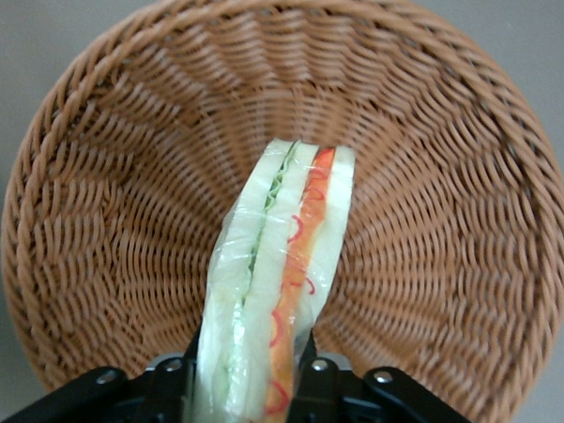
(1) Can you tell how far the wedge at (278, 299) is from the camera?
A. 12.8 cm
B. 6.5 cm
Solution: A
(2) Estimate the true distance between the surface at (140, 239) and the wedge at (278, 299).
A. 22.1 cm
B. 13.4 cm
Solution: B
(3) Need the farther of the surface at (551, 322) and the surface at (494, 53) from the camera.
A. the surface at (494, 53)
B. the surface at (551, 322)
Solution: A
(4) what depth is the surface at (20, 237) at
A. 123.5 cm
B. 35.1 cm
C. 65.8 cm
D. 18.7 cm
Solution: D
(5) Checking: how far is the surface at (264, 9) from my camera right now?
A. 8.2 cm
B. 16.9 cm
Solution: B
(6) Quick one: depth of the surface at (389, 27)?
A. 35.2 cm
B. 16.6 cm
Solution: B
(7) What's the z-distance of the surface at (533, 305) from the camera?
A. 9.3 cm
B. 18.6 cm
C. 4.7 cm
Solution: B
